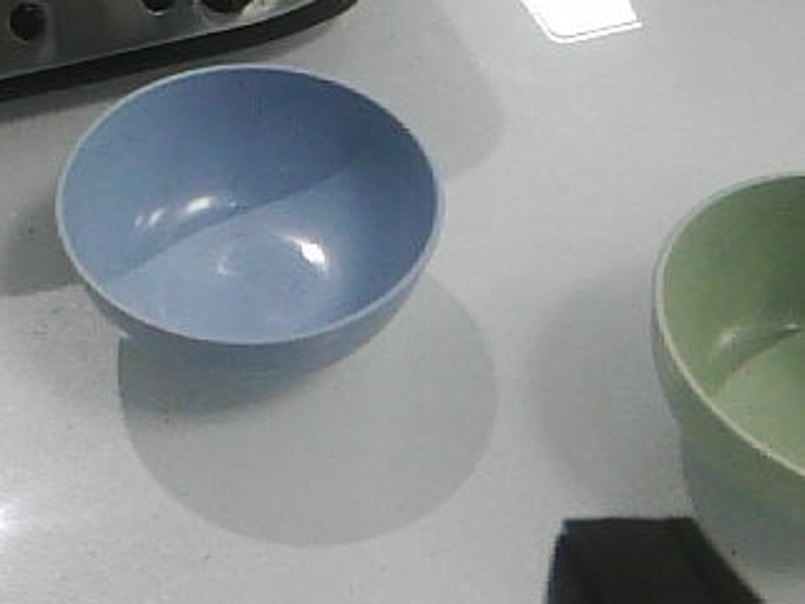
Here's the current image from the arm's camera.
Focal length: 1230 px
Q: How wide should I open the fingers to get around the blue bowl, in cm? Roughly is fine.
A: 13 cm
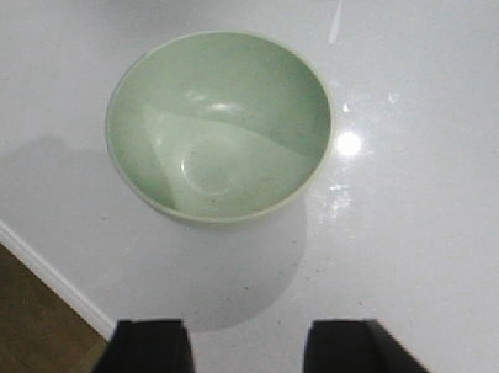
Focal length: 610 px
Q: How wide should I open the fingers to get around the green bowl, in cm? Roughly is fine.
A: 13 cm
